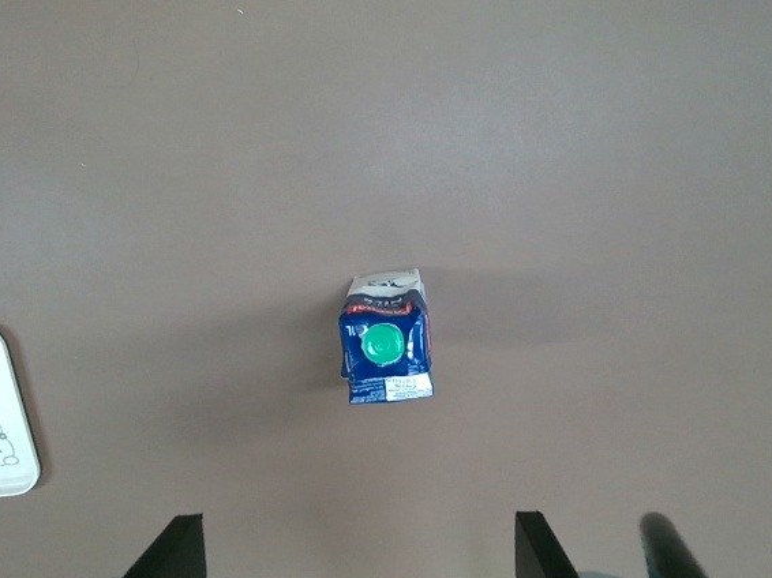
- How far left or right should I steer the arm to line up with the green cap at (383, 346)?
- 5 mm right.
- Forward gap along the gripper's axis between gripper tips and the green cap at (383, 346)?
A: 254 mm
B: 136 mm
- A
